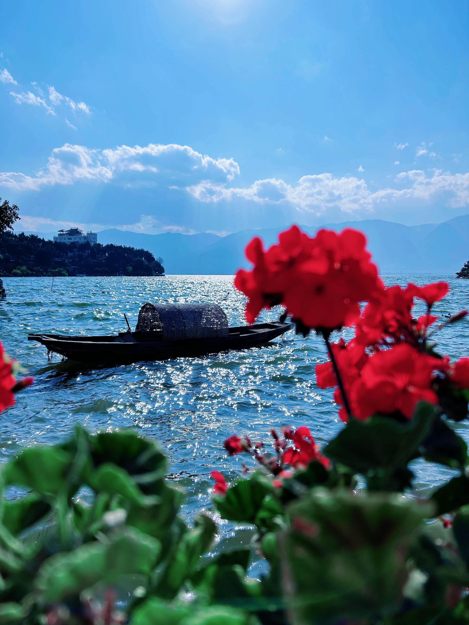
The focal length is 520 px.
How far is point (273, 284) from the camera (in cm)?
36.6
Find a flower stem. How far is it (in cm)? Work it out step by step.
Location: (338, 375)
Opposite edges: (324, 332), (349, 420)
Apparent span = √((349 - 324)² + (420 - 332)²) = 91 px
Physical span ≈ 6.7 cm
Distance from the camera = focal length · physical span / apparent span = 520 · 6.7 / 91 = 38.3 cm
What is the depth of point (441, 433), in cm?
35.6
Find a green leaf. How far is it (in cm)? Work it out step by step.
Location: (96, 564)
Opposite edges: (36, 586), (159, 543)
Apparent span = √((159 - 36)² + (586 - 543)²) = 130 px
Physical span ≈ 7.9 cm
Distance from the camera = focal length · physical span / apparent span = 520 · 7.9 / 130 = 31.6 cm
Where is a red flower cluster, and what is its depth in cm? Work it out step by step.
Location: (311, 277)
Opposite edges: (234, 279), (377, 277)
Apparent span = √((377 - 234)² + (279 - 277)²) = 143 px
Physical span ≈ 10.0 cm
Distance from the camera = focal length · physical span / apparent span = 520 · 10.0 / 143 = 36.4 cm
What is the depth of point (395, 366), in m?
0.361
